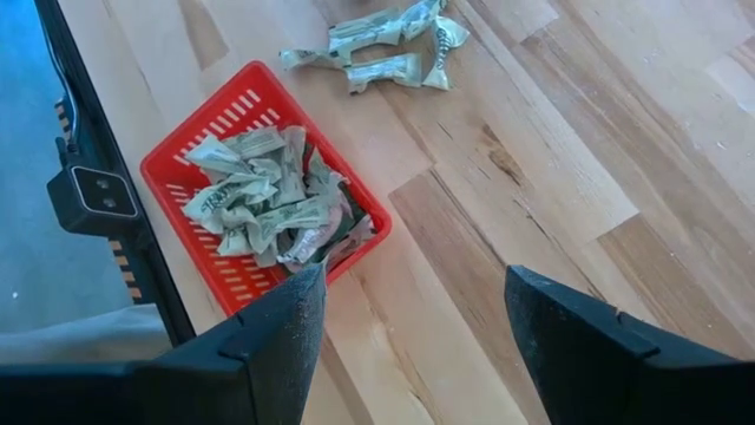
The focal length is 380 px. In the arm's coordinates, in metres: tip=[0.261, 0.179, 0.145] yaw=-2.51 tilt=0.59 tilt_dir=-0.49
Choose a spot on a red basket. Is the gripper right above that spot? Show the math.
Red basket: at (253, 104)
Spot straight below the gripper: (464, 278)
Gap right in the picture ≈ -0.144 m
Gap up in the picture ≈ 0.124 m
Picture right, in the arm's axes = (cos(yaw), sin(yaw)) = (cos(-2.51), sin(-2.51)) = (-0.807, -0.590)
Picture up, in the arm's axes = (-sin(yaw), cos(yaw)) = (0.590, -0.807)
Move = gap right * picture right + gap up * picture up = -0.144 * (-0.807, -0.590) + 0.124 * (0.590, -0.807) = (0.189, -0.015) m
Target = tip + move = (0.261, 0.179) + (0.189, -0.015) = (0.450, 0.164) m
Distance to move = sqrt(0.189^2 + (-0.015)^2) = 0.190 m
Lined up (within 0.02 m)? 0.190 >= 0.02, so no
